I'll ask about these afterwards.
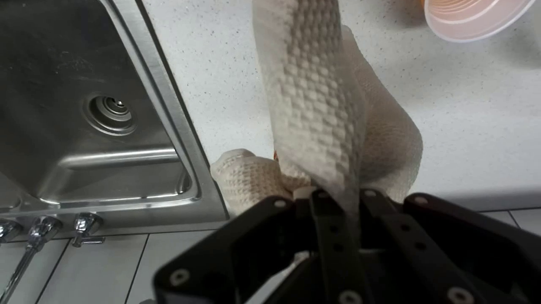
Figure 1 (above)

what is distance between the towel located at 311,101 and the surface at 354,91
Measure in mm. ~21 millimeters
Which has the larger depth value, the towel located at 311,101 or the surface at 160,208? The surface at 160,208
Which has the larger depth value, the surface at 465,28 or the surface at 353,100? The surface at 465,28
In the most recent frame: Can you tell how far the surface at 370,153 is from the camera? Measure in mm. ~162 millimeters
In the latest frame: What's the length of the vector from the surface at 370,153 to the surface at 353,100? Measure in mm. ~38 millimeters
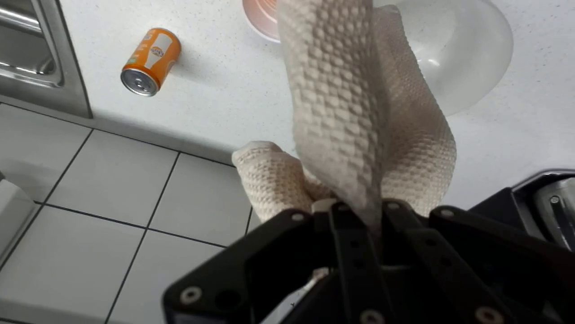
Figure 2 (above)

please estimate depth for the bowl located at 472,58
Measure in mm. ~469 millimeters
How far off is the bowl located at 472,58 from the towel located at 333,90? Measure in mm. ~432 millimeters
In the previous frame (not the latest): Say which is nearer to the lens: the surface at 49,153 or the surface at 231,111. The surface at 231,111
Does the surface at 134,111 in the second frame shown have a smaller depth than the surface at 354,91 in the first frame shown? Nope
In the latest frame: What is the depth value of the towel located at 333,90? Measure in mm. ~131 millimeters
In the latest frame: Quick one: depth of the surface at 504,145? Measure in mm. ~611 millimeters
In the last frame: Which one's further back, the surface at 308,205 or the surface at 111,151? The surface at 111,151
